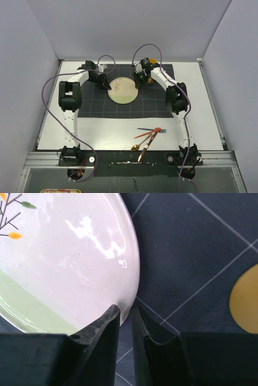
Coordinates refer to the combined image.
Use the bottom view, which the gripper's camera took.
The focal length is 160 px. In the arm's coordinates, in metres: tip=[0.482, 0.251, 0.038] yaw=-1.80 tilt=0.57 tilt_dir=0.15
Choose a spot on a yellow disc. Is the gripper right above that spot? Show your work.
Yellow disc: at (246, 299)
Where the gripper would land: (126, 306)
Gap right in the picture ≈ 0.103 m
Gap up in the picture ≈ 0.014 m
Picture right, in the arm's axes = (cos(yaw), sin(yaw)) = (cos(-1.80), sin(-1.80)) = (-0.227, -0.974)
Picture up, in the arm's axes = (-sin(yaw), cos(yaw)) = (0.974, -0.227)
Move = gap right × picture right + gap up × picture up = 0.103 × (-0.227, -0.974) + 0.014 × (0.974, -0.227) = (-0.010, -0.103) m
Goal = tip + move = (0.482, 0.251) + (-0.010, -0.103) = (0.472, 0.148) m
Distance to move = √((-0.010)² + (-0.103)²) = 0.103 m
Lined up (within 0.02 m)? 0.103 ≥ 0.02, so no
